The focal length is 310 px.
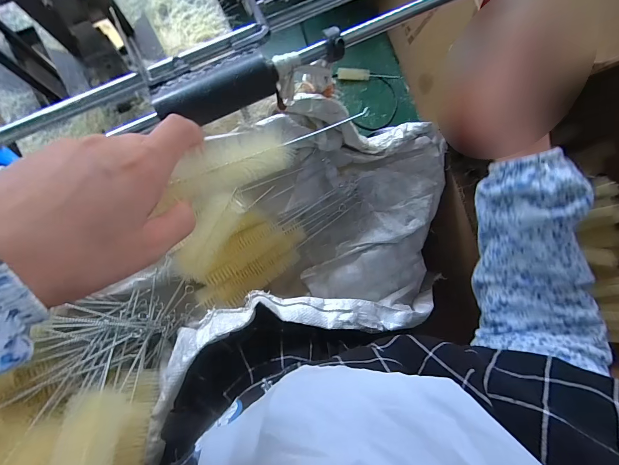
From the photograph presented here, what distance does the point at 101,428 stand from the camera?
262mm

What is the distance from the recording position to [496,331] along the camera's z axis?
31.5cm

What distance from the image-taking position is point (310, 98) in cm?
39.5

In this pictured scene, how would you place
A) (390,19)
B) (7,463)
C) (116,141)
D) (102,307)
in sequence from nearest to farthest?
(116,141), (7,463), (390,19), (102,307)

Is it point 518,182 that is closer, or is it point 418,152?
point 518,182

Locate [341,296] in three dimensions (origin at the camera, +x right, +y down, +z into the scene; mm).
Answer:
(45, 91, 444)

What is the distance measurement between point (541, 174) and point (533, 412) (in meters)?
0.179

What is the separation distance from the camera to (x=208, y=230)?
1.151ft

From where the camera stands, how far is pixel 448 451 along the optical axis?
0.547 feet

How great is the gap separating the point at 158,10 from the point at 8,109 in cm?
23.3

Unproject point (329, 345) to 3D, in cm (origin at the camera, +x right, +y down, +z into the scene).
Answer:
(2.3, 13.1, 36.1)

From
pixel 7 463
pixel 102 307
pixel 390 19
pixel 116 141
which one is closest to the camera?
pixel 116 141

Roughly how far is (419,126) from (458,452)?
397mm

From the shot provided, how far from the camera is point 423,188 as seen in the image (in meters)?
0.454

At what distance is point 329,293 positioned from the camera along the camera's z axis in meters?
0.453

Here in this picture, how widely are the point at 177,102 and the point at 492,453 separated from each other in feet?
1.176

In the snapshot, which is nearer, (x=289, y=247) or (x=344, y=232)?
(x=289, y=247)

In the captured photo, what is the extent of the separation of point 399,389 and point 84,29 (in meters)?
0.469

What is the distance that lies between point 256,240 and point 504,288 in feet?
0.927

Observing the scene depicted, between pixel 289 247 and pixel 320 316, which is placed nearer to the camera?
pixel 320 316

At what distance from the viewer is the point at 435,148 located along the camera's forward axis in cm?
44.9

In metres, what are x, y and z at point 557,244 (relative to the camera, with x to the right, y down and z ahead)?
(0.206, 0.010, 0.258)

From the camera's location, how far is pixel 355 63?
1059 millimetres
